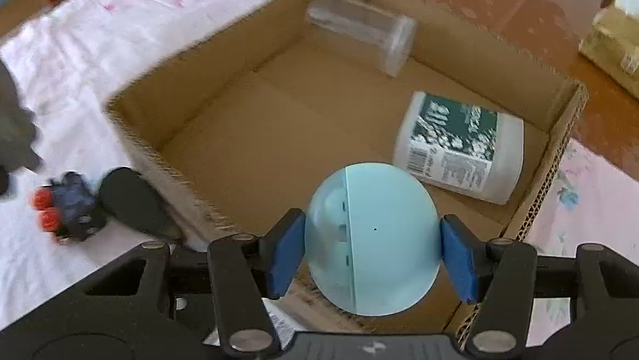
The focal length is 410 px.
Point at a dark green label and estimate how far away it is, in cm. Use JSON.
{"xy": [460, 147], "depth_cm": 26.5}
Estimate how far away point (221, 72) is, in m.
0.32
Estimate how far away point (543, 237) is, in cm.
29.0
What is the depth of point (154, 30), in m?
0.39
